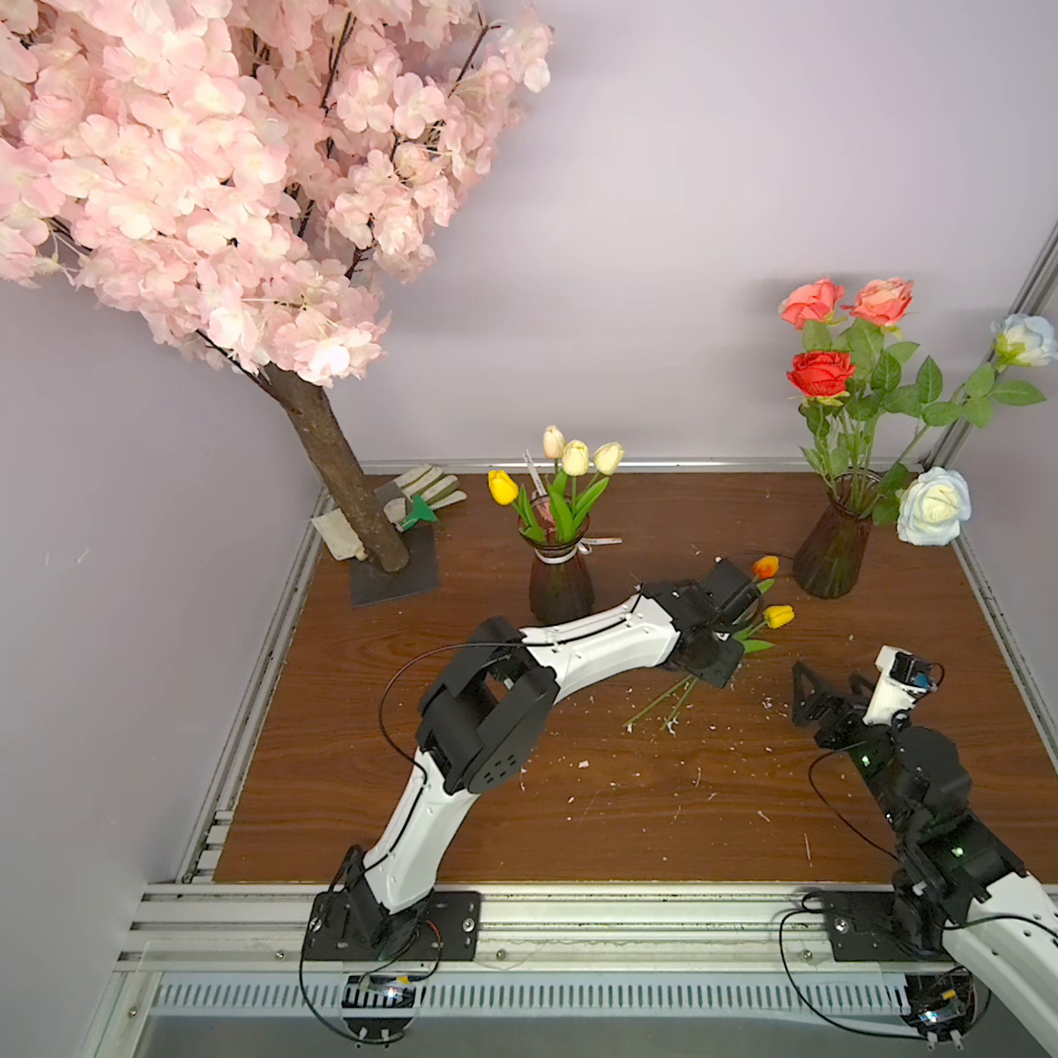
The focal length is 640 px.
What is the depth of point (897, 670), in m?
0.711
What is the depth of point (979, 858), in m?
0.606
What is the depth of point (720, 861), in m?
0.795
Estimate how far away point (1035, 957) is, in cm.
53.5
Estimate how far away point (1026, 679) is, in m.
1.002
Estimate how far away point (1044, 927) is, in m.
0.544
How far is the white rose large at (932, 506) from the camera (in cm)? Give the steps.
Opposite edges: (932, 466), (932, 546)
Physical size ≈ 8.9 cm
Apparent size = 546 - 466 = 80 px
Distance = focal length × physical size / apparent size = 640 × 8.9 / 80 = 71.2 cm
